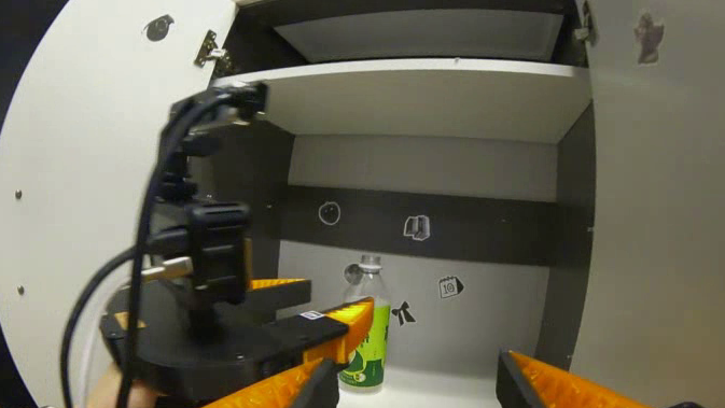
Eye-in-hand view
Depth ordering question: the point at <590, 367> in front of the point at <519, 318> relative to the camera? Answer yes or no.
yes
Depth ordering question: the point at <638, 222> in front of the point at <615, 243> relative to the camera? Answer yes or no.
yes
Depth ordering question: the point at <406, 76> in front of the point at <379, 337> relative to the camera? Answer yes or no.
yes
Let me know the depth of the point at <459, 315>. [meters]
0.502m
